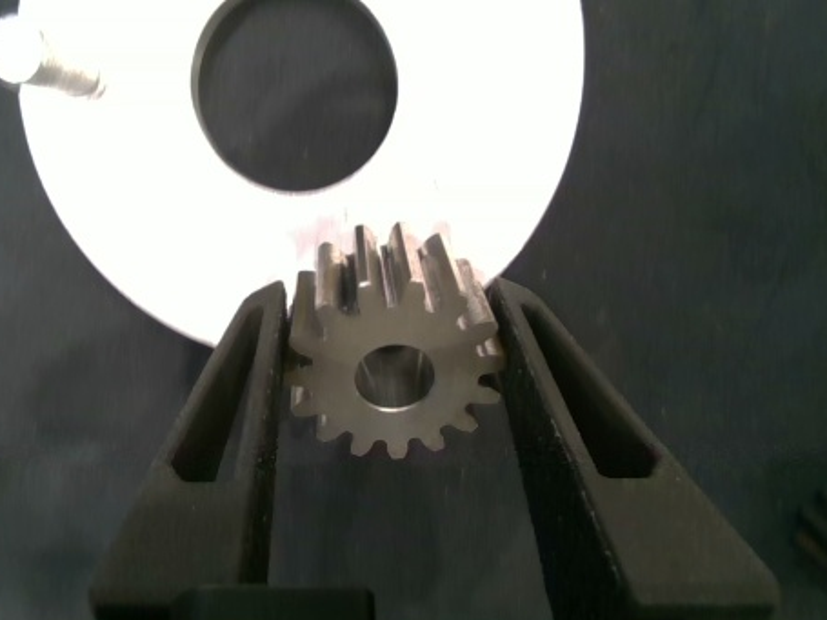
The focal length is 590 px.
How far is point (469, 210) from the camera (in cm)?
14.7
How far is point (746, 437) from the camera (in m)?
0.166
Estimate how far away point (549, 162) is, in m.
0.144
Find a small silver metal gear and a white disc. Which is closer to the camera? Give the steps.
Small silver metal gear: at (393, 326), depth ≈ 10.4 cm
White disc: at (188, 233), depth ≈ 15.6 cm
Compare the depths: 10.4 < 15.6
Closer: small silver metal gear
